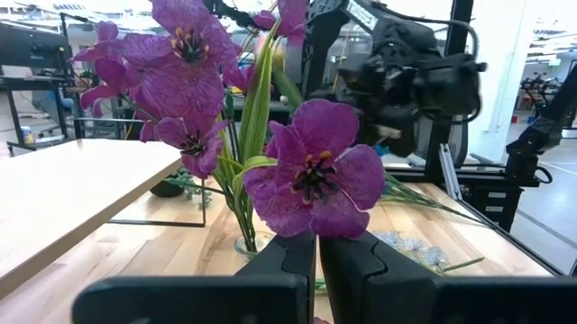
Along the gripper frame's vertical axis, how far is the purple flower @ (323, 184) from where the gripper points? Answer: 1 inch up
